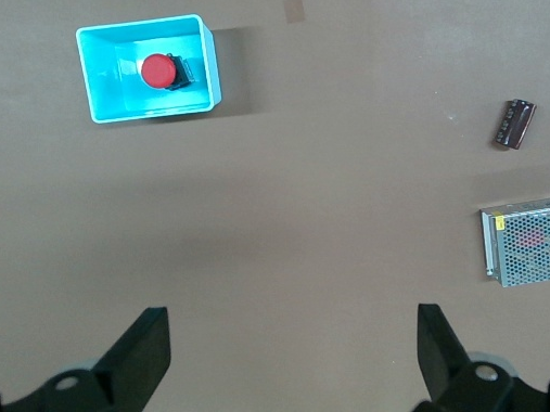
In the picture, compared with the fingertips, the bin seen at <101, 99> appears higher.
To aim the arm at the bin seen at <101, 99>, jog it 26 cm to the left and 10 cm up.
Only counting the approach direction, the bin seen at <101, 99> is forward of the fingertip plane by 35 cm.
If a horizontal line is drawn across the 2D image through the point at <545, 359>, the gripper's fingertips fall above it.
